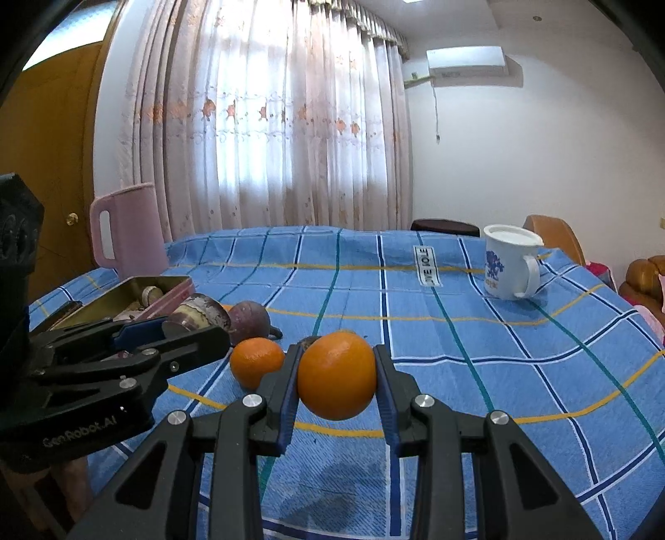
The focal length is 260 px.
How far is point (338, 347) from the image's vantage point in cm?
10.0

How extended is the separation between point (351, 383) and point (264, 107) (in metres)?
1.52

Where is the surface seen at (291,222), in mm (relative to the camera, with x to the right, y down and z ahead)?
(-272, -394, 1543)

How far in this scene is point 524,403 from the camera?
0.15 meters

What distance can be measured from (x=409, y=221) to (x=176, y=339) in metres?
2.61

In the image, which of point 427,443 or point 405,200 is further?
point 405,200

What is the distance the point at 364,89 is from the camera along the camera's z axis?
5.402 feet

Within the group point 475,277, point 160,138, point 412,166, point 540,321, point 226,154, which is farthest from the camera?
point 412,166

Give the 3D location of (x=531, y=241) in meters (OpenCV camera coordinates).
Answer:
(0.288, -0.065, 0.289)

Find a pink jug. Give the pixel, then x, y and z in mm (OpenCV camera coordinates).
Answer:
(125,229), at (-458, -124, 406)

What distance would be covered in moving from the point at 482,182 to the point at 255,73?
2083mm

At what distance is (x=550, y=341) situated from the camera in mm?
211

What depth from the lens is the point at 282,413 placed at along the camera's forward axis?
0.07m

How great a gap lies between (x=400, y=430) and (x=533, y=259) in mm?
330

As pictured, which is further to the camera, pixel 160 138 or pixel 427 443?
pixel 160 138

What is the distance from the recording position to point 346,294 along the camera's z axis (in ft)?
1.17

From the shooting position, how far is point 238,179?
1.22 m

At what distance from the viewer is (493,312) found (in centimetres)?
29.3
